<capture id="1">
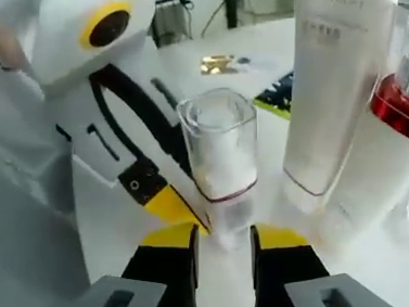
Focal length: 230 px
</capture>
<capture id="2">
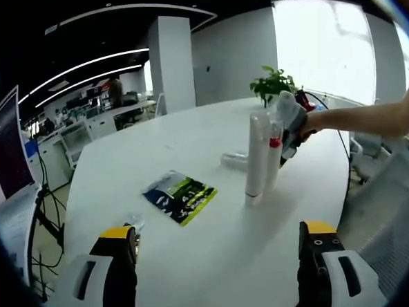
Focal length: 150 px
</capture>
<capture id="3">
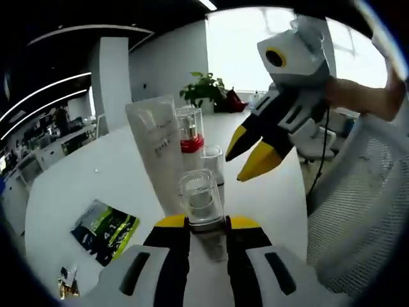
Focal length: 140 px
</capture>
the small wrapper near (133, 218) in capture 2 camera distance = 27.0cm.
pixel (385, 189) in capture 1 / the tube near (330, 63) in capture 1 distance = 6.8cm.
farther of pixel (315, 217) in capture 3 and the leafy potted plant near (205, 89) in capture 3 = The leafy potted plant near (205, 89) in capture 3.
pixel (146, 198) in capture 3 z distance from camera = 25.4cm.
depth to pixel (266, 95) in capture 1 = 29.8cm.
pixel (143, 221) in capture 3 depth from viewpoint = 20.0cm.
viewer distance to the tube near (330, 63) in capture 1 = 9.2cm.
